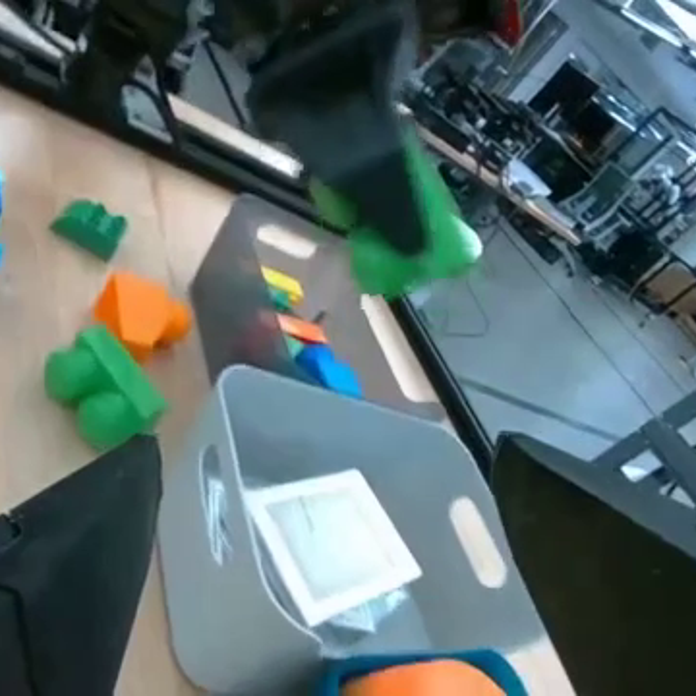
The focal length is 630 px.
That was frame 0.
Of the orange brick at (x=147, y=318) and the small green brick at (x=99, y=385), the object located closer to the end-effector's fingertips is the small green brick.
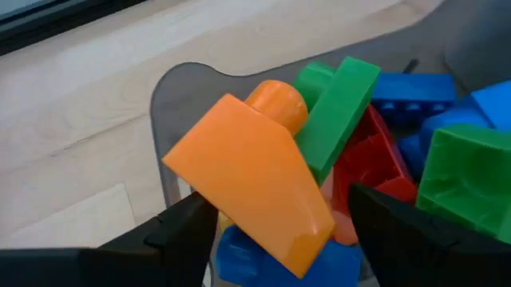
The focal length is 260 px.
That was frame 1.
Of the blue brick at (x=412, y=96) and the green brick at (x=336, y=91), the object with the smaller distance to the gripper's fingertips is the green brick.
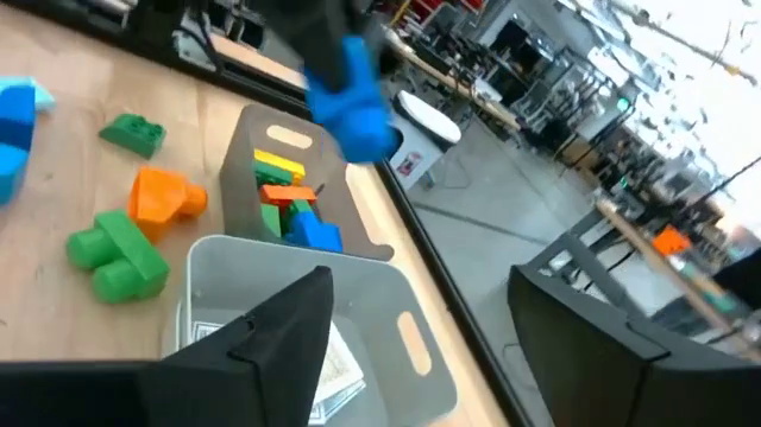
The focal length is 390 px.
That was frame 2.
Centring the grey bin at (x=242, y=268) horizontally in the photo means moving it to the right.
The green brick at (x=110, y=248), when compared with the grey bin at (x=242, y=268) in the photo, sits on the left.
